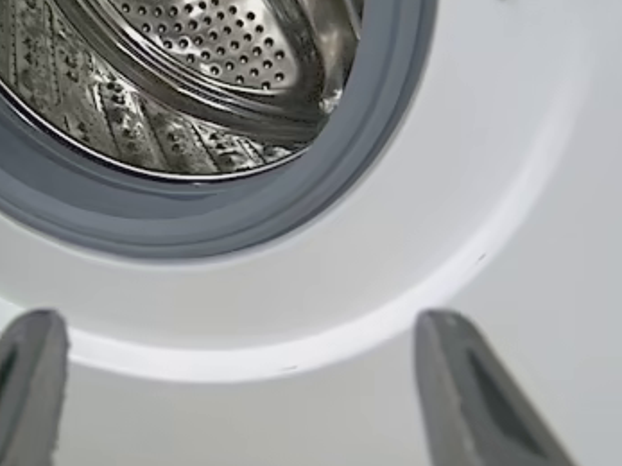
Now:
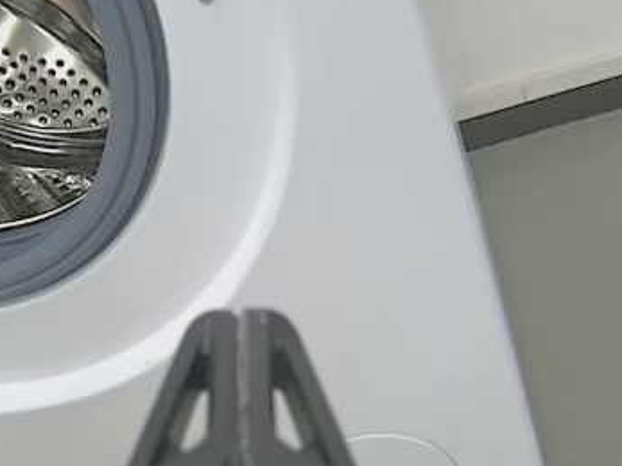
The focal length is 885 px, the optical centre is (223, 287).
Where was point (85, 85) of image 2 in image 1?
[269, 44]
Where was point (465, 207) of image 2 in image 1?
out of view
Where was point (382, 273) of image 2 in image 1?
[593, 344]
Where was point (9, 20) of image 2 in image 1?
out of view
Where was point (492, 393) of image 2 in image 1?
out of view
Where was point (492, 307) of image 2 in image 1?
out of view
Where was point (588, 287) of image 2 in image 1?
out of view
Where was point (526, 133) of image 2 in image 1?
out of view
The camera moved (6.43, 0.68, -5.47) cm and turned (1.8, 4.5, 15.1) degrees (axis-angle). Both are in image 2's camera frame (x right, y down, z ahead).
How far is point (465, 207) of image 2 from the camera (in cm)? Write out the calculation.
Same point in image 1: out of view, so can't triangulate
Depth by eye ≈ 49.0 cm
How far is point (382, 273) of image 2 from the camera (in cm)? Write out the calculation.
Same point in image 1: (593, 344)
Lens distortion: small
With the camera's turn undone = (593, 344) rotated by (-1.8, -4.5, -15.1) degrees = (520, 283)
Disparity in x = 520 - 382 = 138 px
Pixels from centre = 520 - 223 = 297 px
Depth = (focal length · move right - pixels from centre · move ahead) / disparity = (885 · 6.43 - 297 · (-5.47)) / 138 = (5690.55 - (-1624.59)) / 138 = 7315.14 / 138 = 53.0 cm
